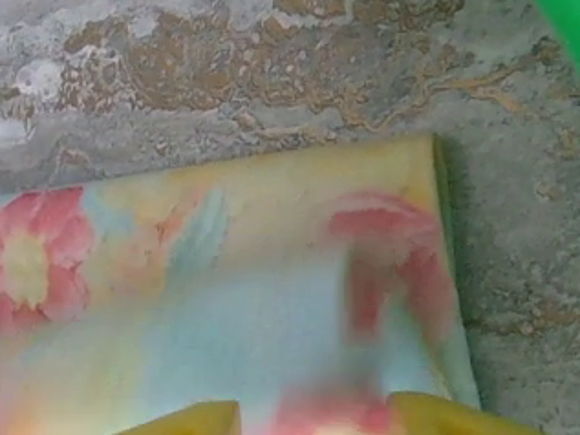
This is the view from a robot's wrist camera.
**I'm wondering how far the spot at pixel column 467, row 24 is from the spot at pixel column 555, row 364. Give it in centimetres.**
7.9cm

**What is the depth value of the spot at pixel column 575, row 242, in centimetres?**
15.4cm

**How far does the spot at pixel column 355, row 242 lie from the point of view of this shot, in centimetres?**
15.3cm

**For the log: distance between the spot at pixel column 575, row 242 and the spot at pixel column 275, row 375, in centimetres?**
7.1cm

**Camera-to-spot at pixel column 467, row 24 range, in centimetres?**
16.1cm

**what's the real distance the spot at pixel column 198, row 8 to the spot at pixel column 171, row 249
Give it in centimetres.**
6.5cm

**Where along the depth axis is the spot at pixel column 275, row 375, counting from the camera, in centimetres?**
13.6cm

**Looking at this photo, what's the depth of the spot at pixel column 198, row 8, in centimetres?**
19.0cm

